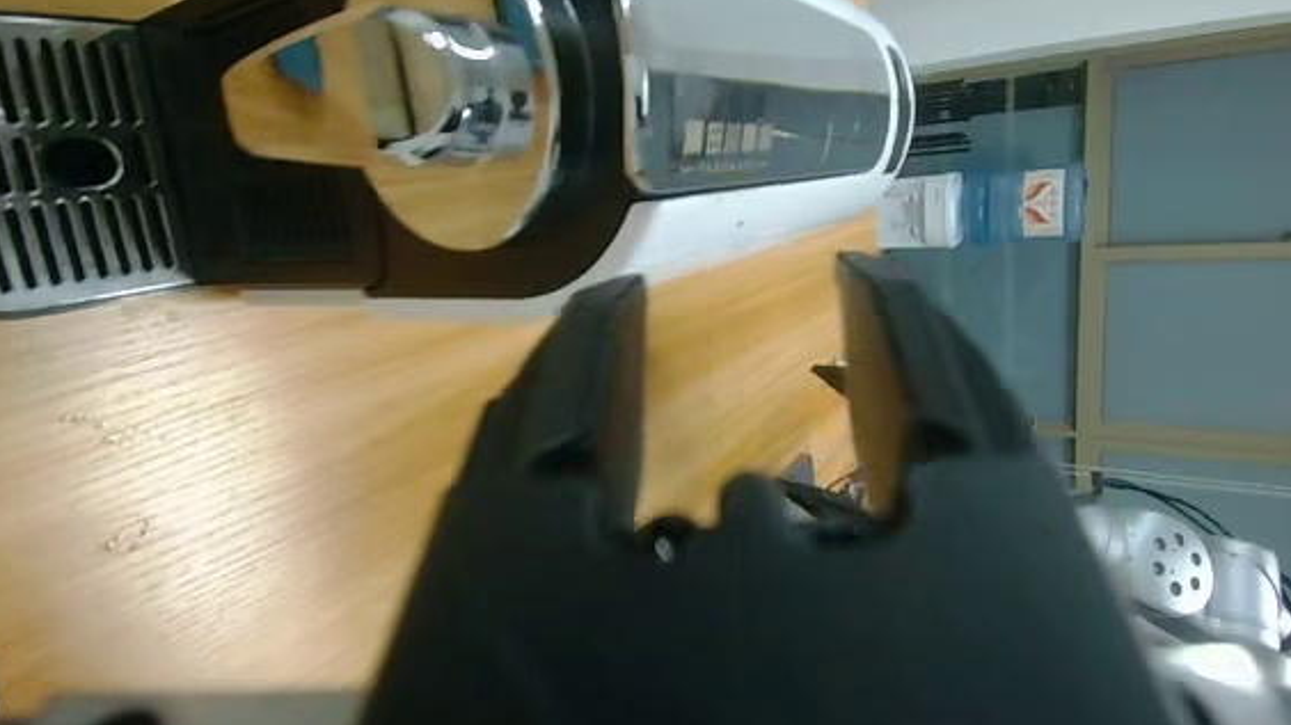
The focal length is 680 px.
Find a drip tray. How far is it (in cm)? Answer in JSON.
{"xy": [74, 209], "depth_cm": 19.5}
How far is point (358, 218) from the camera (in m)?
0.180
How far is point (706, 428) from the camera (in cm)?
58.5
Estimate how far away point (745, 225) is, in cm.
17.6
